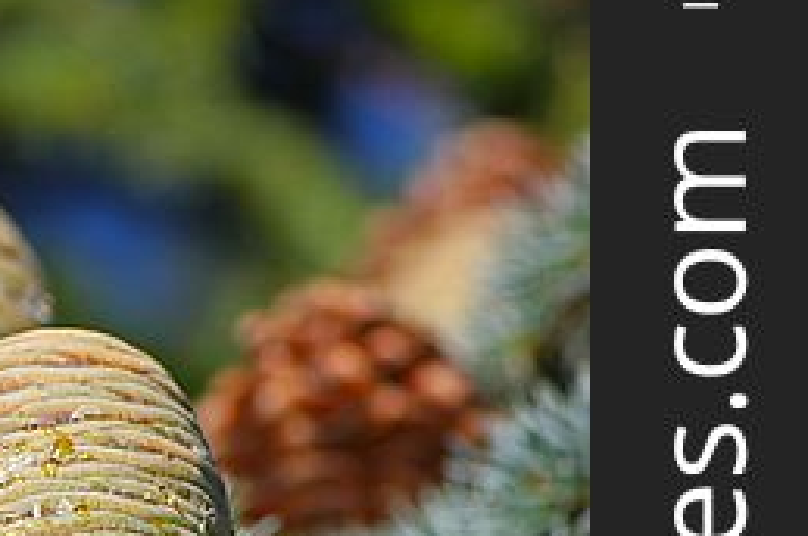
the brown pine cone at (335,409) observed depth: 36 inches.
the brown pine cone at (335,409) width: 2 inches.
